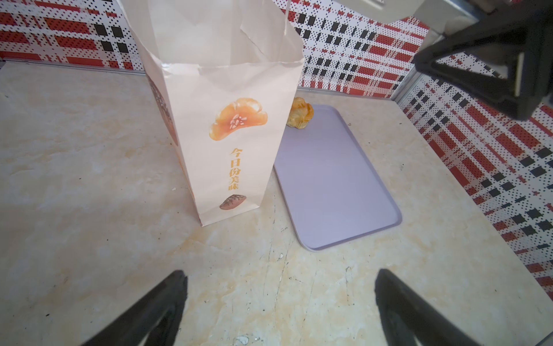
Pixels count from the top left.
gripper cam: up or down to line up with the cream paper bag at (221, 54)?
up

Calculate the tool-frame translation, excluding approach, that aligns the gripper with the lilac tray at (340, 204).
right: 13.6 centimetres / down: 16.6 centimetres

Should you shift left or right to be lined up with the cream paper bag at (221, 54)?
left

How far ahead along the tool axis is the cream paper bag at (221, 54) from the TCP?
31.8 centimetres

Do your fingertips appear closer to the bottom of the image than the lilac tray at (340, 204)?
yes

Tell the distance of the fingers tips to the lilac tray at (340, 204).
35.9 centimetres

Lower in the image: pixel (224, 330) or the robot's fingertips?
pixel (224, 330)

